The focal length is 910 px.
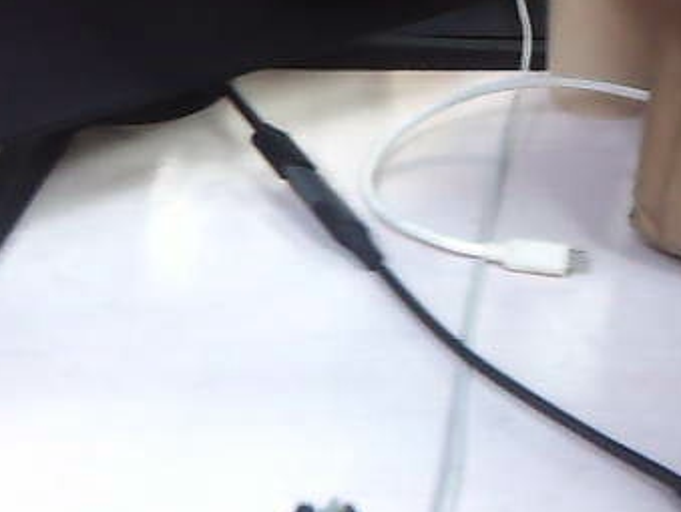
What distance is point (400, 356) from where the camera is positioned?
0.319m

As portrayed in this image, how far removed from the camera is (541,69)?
0.486m

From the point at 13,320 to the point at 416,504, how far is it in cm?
16.2

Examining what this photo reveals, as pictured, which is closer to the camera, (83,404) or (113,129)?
(83,404)

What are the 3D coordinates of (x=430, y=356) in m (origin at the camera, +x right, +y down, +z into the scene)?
(0.031, 0.035, 0.319)

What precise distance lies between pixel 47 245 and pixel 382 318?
5.48 inches

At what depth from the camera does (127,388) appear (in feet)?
1.025

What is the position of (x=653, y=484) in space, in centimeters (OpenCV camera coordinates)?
(9.4, 6.8, 27.4)

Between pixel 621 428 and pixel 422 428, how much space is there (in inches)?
2.50

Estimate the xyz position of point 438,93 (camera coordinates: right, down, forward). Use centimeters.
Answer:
(5.1, -8.5, 47.0)

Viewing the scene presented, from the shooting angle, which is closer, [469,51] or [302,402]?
[302,402]

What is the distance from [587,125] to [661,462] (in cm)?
20.8

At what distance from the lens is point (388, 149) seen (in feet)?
1.404

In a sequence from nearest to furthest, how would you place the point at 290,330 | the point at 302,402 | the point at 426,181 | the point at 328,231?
the point at 302,402
the point at 290,330
the point at 328,231
the point at 426,181

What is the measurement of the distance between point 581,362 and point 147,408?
14.5 cm

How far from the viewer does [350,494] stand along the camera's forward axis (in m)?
0.276

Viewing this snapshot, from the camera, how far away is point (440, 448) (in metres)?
0.288

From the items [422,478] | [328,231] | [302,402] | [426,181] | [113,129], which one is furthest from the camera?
[113,129]

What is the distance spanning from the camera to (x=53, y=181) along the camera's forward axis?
0.410 meters

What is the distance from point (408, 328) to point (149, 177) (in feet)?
0.490

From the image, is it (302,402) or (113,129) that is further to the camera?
(113,129)

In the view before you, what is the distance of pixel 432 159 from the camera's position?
419mm

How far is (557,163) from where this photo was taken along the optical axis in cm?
41.5
